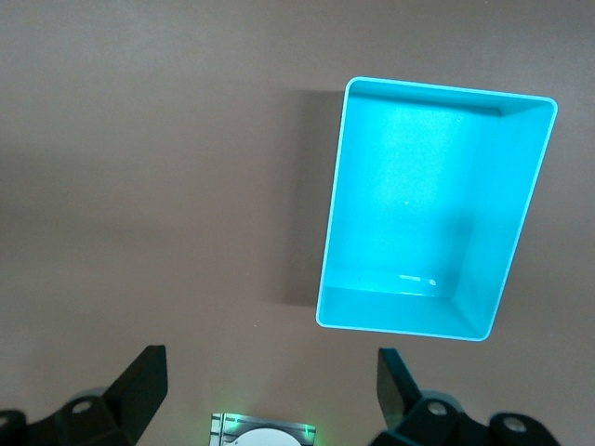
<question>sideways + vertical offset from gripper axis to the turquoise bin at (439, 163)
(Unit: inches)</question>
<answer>8.6 in to the right; 4.2 in up</answer>
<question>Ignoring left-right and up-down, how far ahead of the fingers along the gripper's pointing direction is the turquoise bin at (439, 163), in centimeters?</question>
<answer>approximately 37.1 cm</answer>
